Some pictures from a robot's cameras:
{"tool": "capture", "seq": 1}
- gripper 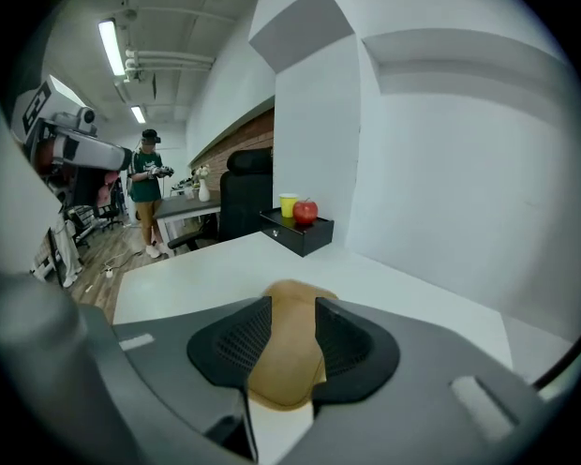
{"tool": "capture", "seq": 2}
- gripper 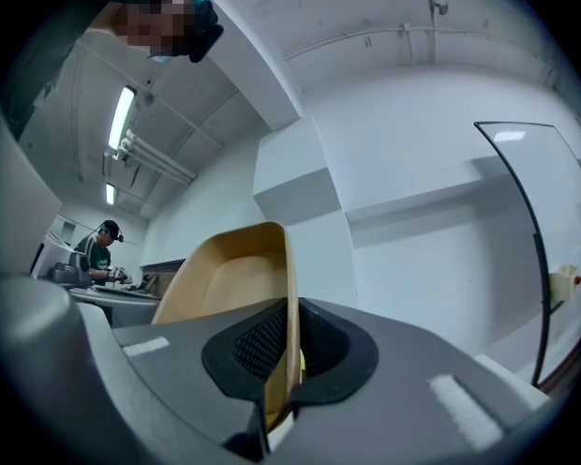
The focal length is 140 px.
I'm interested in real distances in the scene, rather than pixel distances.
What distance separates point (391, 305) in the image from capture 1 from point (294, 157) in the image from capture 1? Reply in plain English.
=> The real-world distance between point (391, 305) in the image from capture 1 and point (294, 157) in the image from capture 1 is approximately 22 in.
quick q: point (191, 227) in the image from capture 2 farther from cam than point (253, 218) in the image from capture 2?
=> yep
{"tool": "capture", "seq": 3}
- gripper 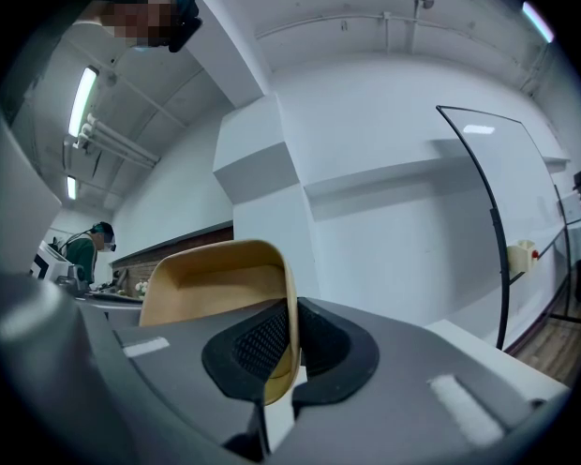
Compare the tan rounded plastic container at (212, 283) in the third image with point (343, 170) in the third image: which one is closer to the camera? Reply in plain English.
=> Comparing how far the tan rounded plastic container at (212, 283) in the third image and point (343, 170) in the third image are from the camera, the nearer is the tan rounded plastic container at (212, 283) in the third image.
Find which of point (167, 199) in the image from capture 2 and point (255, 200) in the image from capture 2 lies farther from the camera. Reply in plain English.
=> Of point (167, 199) in the image from capture 2 and point (255, 200) in the image from capture 2, the more remote from the camera is point (167, 199) in the image from capture 2.
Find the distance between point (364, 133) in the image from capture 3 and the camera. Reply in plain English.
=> From the look of it, point (364, 133) in the image from capture 3 is 24 in from the camera.
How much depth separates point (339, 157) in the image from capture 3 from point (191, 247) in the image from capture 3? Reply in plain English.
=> The difference in camera distance, point (191, 247) in the image from capture 3 minus point (339, 157) in the image from capture 3, is 19 in.
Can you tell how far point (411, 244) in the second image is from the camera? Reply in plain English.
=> The distance between the lens and point (411, 244) in the second image is 22 in.
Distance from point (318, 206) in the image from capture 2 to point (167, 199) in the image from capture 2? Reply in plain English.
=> Between point (167, 199) in the image from capture 2 and point (318, 206) in the image from capture 2, the distance is 158 in.
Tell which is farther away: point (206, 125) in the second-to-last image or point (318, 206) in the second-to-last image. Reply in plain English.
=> From the camera's viewpoint, the farther of point (206, 125) in the second-to-last image and point (318, 206) in the second-to-last image is point (206, 125) in the second-to-last image.
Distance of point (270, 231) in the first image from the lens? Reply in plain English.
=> The distance from the camera to point (270, 231) in the first image is 19 in.
